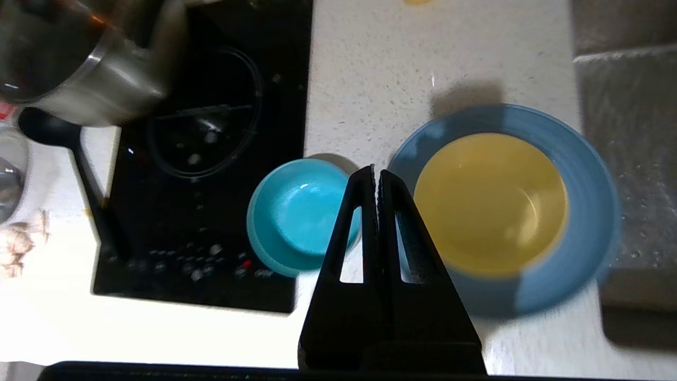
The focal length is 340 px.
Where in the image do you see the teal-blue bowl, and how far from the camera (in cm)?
(296, 212), 38.2 cm

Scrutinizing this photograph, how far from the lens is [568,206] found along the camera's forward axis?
29.3cm

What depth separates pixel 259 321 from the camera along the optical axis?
38.6cm

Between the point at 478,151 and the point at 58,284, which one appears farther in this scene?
the point at 58,284

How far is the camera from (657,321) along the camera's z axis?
29.3 centimetres

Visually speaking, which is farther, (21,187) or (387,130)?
(21,187)

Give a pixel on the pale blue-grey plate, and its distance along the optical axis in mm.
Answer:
(587,175), 303 mm

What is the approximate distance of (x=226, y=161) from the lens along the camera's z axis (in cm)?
42.3

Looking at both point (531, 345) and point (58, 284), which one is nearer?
point (531, 345)

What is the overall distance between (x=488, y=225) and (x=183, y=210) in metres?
0.35

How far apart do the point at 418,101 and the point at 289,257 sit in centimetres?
21.7

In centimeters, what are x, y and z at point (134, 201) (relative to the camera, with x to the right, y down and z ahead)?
(-27.6, 0.6, 45.3)

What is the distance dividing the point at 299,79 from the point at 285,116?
0.164ft

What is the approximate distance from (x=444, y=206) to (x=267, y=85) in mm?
260

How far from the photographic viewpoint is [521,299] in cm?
30.9

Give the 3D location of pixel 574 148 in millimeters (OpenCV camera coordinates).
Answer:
(206, -43, 311)

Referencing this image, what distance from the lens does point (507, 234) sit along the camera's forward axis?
1.038 feet

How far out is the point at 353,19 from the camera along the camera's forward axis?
1.390 feet

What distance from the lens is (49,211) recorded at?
19.82 inches
